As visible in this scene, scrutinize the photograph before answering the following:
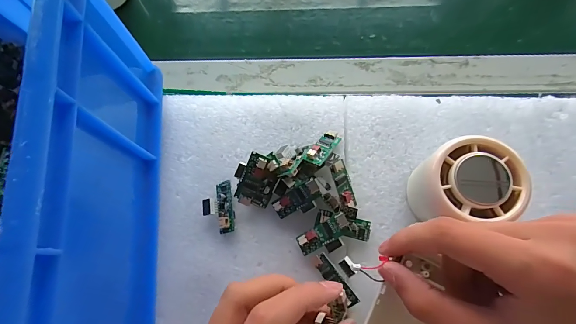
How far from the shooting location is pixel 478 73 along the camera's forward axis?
29.7 cm

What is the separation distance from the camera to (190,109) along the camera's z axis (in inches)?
10.32

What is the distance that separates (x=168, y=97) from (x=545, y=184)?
30.1 centimetres

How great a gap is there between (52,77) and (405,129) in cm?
22.7

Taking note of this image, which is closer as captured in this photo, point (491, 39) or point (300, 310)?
point (300, 310)

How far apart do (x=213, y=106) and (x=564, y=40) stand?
0.343m

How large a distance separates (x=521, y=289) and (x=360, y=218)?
10.4 cm

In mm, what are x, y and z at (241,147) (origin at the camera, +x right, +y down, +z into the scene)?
(-38, -12, 251)

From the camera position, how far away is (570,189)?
0.750ft

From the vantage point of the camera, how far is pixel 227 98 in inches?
10.47

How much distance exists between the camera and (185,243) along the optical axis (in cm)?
22.9

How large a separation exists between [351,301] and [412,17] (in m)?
0.287

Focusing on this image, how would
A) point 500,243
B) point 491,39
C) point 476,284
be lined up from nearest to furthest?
1. point 500,243
2. point 476,284
3. point 491,39

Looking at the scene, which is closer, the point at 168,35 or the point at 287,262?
the point at 287,262

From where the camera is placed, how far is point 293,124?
25.3cm

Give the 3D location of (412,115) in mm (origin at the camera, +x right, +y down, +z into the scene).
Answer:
(99, -37, 251)

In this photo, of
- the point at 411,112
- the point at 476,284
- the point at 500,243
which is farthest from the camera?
the point at 411,112

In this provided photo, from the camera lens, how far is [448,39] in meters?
0.315

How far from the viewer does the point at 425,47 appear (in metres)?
0.314

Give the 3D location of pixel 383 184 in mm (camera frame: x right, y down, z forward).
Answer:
(71, 17, 235)

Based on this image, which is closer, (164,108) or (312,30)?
(164,108)

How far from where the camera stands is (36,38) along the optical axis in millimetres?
137

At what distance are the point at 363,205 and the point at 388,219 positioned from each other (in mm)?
20
